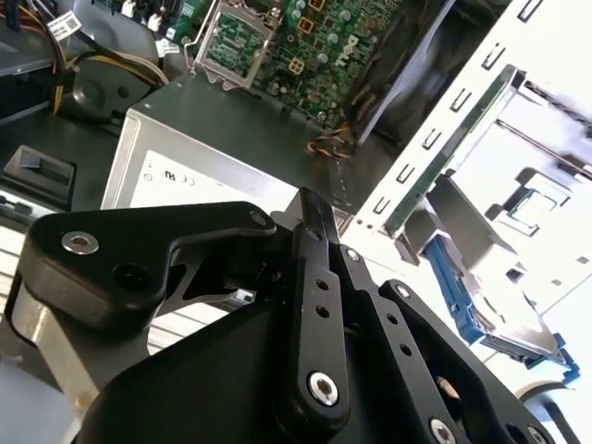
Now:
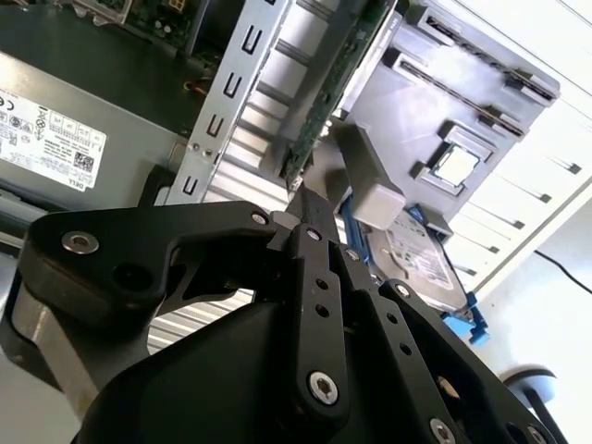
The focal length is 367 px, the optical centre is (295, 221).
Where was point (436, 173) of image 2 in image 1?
[513, 215]
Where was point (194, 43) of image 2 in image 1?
[368, 135]
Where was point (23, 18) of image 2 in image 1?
[184, 95]
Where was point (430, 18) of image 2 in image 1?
[528, 82]
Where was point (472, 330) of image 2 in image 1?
[566, 373]
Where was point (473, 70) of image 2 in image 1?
[557, 124]
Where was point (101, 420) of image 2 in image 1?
on the gripper
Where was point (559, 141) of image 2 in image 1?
out of view
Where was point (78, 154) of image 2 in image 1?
hidden
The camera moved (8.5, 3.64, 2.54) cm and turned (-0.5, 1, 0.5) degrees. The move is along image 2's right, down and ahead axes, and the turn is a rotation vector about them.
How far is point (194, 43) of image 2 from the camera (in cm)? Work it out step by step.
In image 1: (368, 135)
Lens distortion: small
With the camera's turn undone = (368, 135) rotated by (0.5, -1, -0.5) degrees = (361, 131)
Shift in x = 361 - 194 = 167 px
Pixels from centre = 361 - 295 = 66 px
Depth = (focal length * move right - pixels from centre * move ahead) / shift = (367 * 8.5 - 66 * 2.54) / 167 = (3119.5 - 167.64) / 167 = 2951.86 / 167 = 17.7 cm
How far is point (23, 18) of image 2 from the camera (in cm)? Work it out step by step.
In image 1: (184, 95)
Lens distortion: small
With the camera's turn undone = (184, 95) rotated by (0.5, -1, -0.5) degrees = (175, 92)
Shift in x = 175 - 23 = 152 px
Pixels from centre = 175 - 295 = -120 px
Depth = (focal length * move right - pixels from centre * move ahead) / shift = (367 * 8.5 - (-120) * 2.54) / 152 = (3119.5 - (-304.8)) / 152 = 3424.3 / 152 = 22.5 cm
